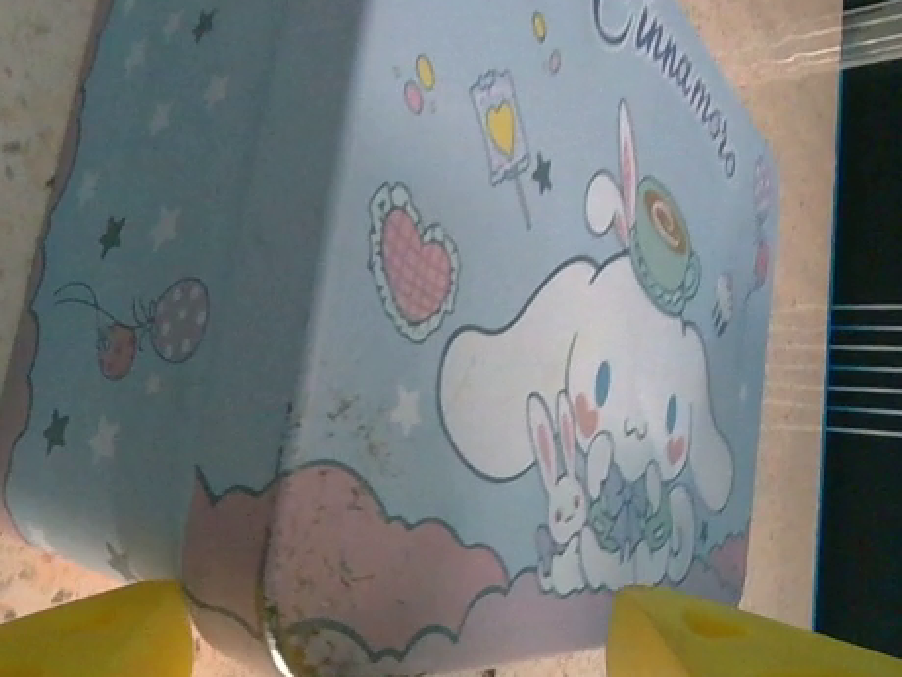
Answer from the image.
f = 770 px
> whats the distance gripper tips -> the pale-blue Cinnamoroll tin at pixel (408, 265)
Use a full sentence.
Measured from the fingertips, the pale-blue Cinnamoroll tin at pixel (408, 265) is 4.4 cm away.
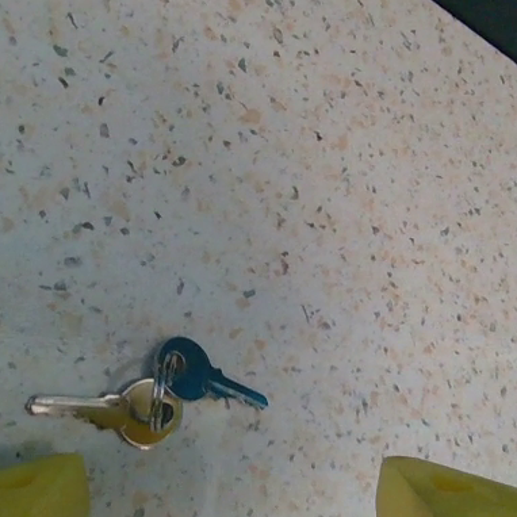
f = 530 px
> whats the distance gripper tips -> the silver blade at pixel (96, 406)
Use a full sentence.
Measured from the fingertips, the silver blade at pixel (96, 406) is 3.0 cm away.
